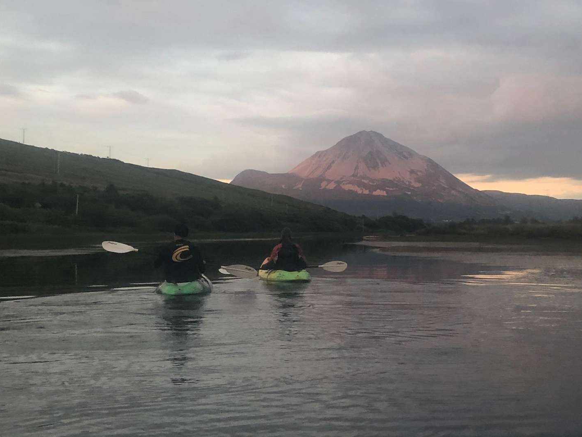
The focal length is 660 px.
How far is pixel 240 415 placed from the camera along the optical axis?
7.81 metres

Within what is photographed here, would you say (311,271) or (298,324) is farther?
(311,271)

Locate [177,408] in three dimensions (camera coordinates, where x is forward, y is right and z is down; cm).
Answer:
(809, -138, 231)

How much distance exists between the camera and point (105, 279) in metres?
25.8

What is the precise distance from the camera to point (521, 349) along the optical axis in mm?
11646

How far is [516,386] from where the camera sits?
8.99 m

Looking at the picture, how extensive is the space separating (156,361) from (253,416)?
3496mm

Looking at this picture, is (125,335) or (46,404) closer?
(46,404)

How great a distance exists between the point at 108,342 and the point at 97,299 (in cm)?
709

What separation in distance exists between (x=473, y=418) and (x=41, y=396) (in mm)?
5461

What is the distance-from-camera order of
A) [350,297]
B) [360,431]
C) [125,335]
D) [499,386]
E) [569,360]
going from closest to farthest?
[360,431]
[499,386]
[569,360]
[125,335]
[350,297]

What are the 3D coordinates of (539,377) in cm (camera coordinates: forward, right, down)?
(948, 368, 236)

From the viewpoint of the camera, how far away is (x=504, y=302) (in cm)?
1855

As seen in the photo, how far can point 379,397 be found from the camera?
8485 mm

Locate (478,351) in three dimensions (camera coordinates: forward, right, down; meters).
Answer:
(11.45, 3.34, 2.37)

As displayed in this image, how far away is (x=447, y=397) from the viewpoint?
8.44m

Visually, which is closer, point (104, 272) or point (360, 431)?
point (360, 431)

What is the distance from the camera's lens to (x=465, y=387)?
8910mm

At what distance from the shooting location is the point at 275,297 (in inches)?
800

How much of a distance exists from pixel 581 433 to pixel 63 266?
29.4 meters

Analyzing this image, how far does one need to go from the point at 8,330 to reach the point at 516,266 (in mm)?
26945

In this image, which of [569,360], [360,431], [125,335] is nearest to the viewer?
[360,431]

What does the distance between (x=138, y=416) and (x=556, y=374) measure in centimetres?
611
